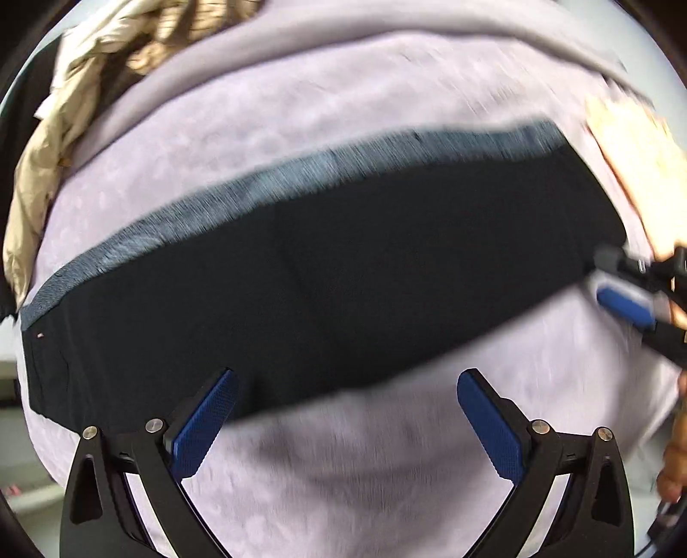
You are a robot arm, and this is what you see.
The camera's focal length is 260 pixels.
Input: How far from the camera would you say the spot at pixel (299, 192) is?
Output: 5.1 inches from the camera.
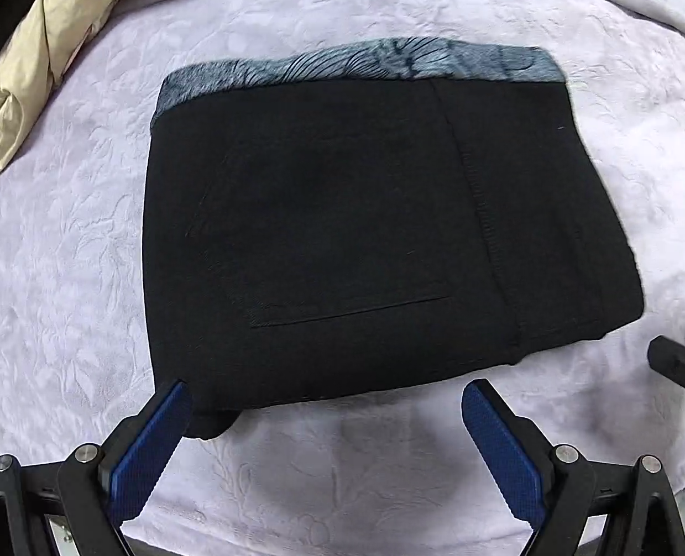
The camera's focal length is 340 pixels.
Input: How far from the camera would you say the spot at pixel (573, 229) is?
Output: 5.9 inches from the camera.
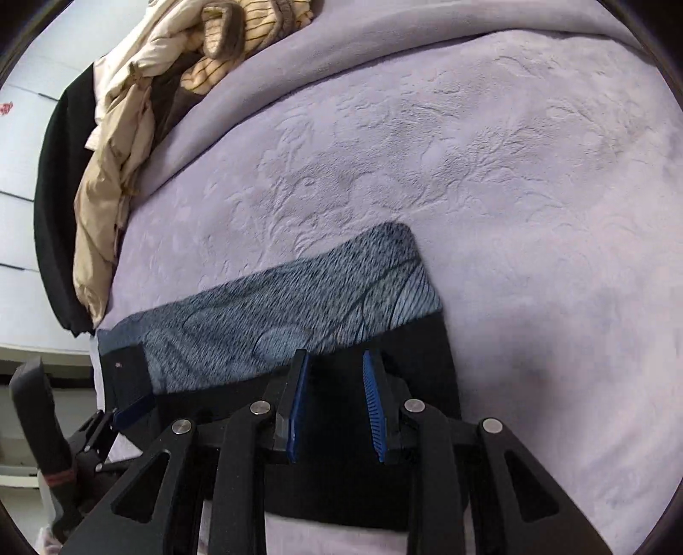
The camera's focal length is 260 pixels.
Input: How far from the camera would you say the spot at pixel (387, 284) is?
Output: 5.3 inches from the camera.
